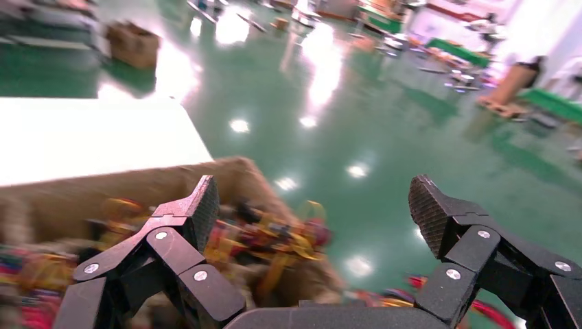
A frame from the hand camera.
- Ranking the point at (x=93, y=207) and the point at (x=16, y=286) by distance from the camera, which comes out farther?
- the point at (x=93, y=207)
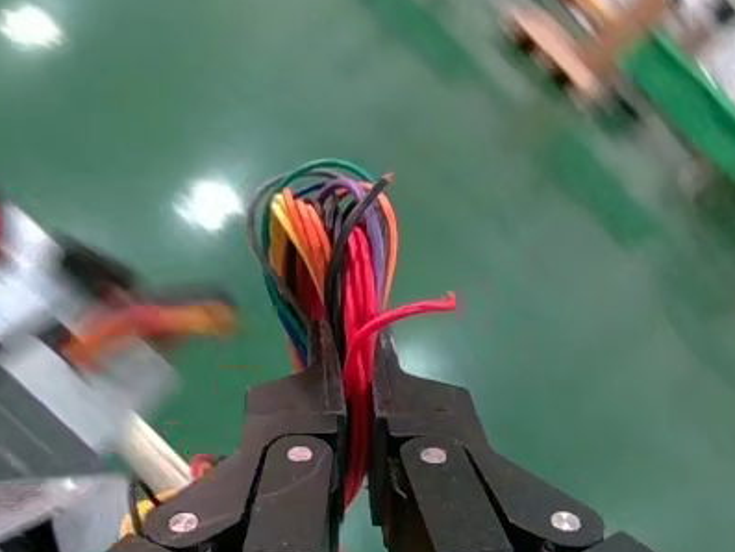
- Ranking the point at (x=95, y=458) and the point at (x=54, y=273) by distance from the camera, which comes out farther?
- the point at (x=54, y=273)
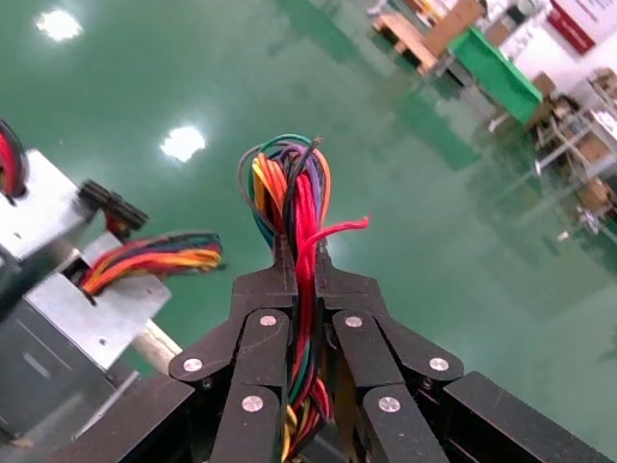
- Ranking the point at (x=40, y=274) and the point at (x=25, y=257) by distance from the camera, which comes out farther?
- the point at (x=40, y=274)
